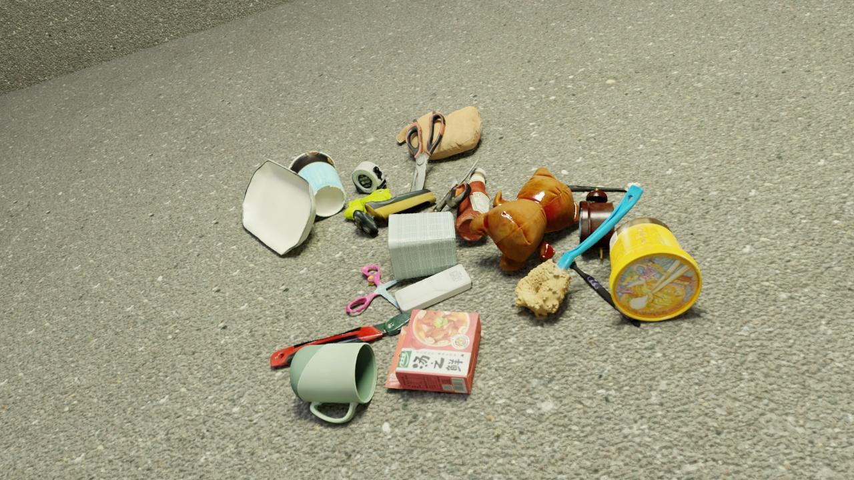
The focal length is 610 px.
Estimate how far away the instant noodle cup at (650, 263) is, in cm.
87.0
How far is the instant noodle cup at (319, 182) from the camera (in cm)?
129.4
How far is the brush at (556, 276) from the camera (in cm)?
91.3
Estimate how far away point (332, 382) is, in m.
0.838
